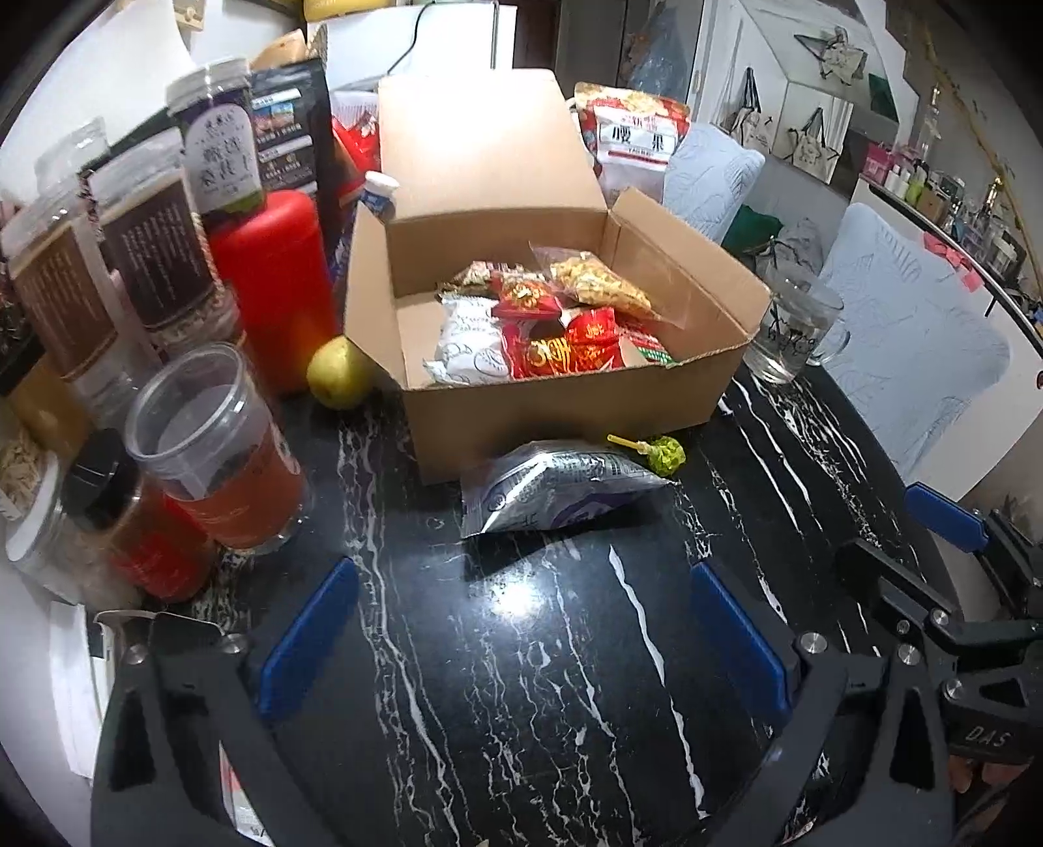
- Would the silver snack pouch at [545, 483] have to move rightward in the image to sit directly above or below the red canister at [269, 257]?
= no
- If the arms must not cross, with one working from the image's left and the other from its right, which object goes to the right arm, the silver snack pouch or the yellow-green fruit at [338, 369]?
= the silver snack pouch
